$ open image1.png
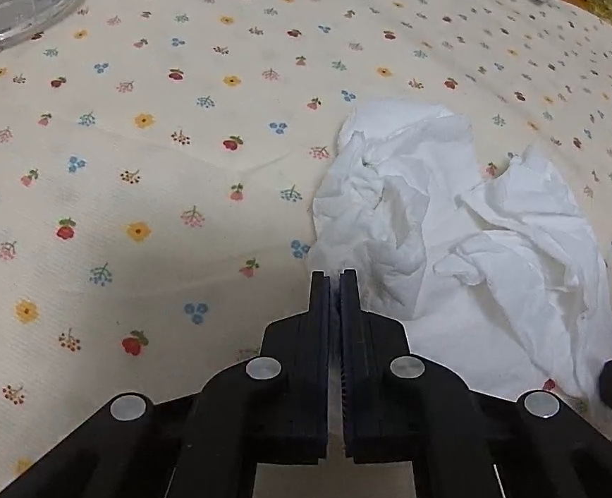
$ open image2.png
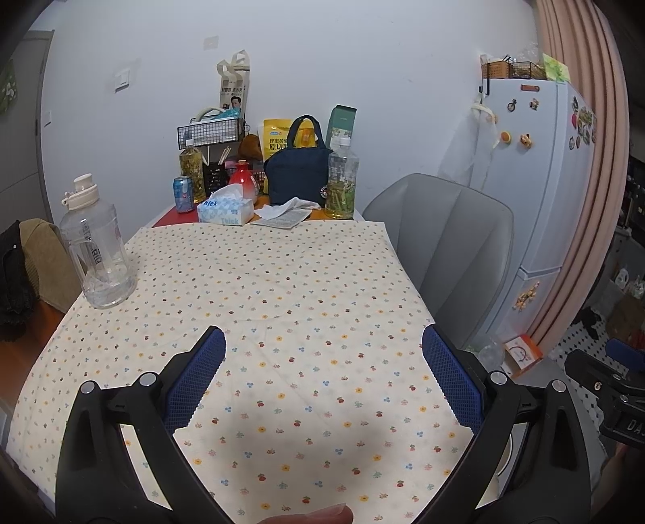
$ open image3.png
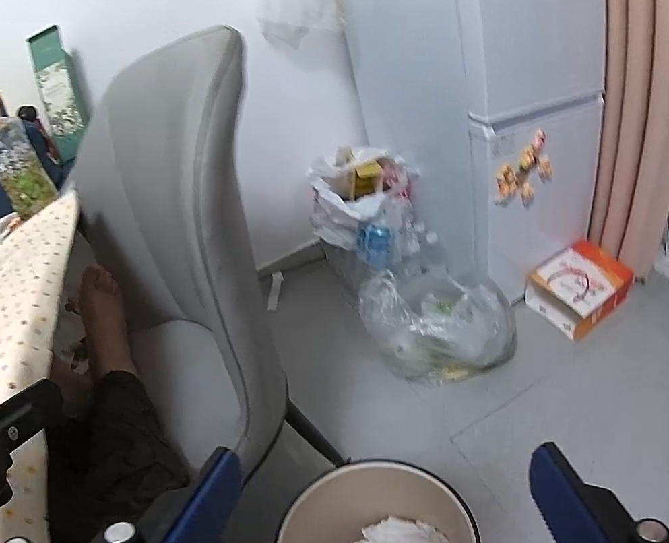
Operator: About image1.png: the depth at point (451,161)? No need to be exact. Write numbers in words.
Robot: sixteen centimetres
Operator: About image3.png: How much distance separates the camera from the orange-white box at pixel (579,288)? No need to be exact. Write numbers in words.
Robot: ninety-seven centimetres
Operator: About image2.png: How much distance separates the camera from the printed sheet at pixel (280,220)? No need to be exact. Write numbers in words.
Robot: sixty-seven centimetres
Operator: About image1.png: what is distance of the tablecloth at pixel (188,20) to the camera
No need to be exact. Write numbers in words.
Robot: twenty centimetres
